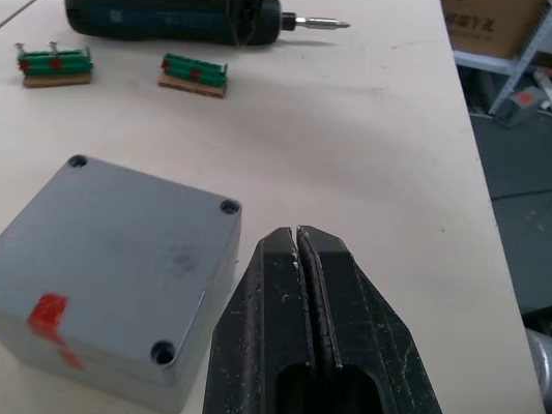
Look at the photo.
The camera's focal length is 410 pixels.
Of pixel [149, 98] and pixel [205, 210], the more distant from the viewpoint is pixel [149, 98].
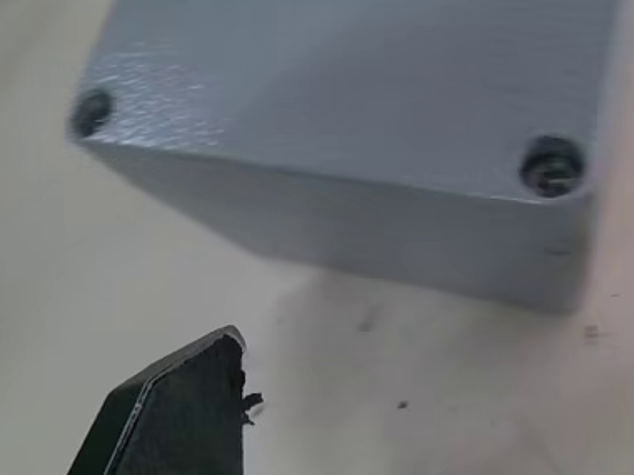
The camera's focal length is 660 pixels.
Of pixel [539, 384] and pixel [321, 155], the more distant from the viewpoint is pixel [539, 384].
